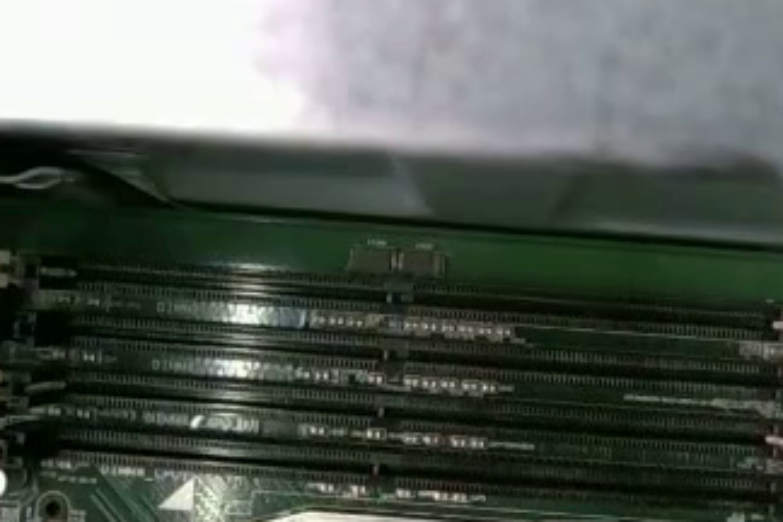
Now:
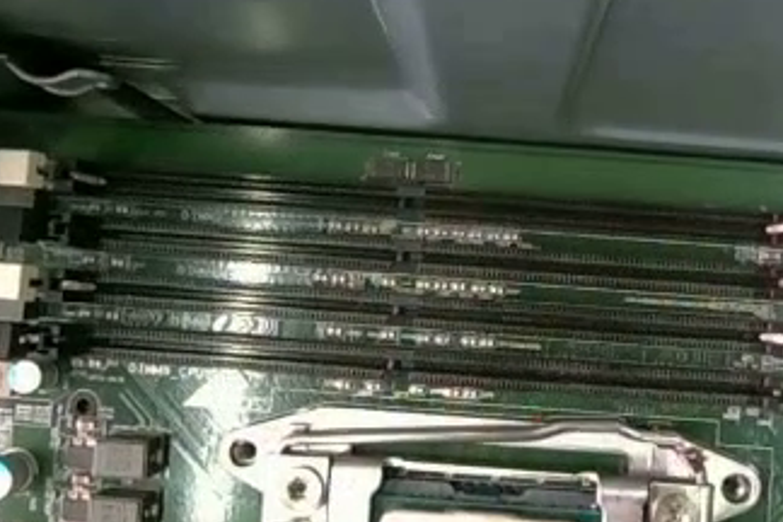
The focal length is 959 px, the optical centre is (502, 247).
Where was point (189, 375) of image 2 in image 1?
[165, 477]
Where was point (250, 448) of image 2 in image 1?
out of view
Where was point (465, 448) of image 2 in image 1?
out of view
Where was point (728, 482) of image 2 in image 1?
out of view
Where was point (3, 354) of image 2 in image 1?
out of view
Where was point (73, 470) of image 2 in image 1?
out of view
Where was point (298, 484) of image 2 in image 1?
out of view
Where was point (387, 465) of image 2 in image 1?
out of view
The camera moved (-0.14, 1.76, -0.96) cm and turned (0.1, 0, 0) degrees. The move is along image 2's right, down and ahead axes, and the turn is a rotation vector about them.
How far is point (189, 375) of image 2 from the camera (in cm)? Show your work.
Same point in image 1: (165, 477)
Lens distortion: small
Without the rotation = (165, 477) rotated by (-0.1, 0, 0) degrees = (165, 479)
Parallax in y = 479 - 375 = 104 px
Pixels from centre = 479 - 247 = 232 px
Depth = (focal length * move down - pixels from centre * move ahead) / parallax = (959 * 1.76 - 232 * (-0.96)) / 104 = (1687.84 - (-222.72)) / 104 = 1910.56 / 104 = 18.4 cm
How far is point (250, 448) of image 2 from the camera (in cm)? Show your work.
Same point in image 1: out of view, so can't triangulate
Estimated depth ≈ 18.4 cm
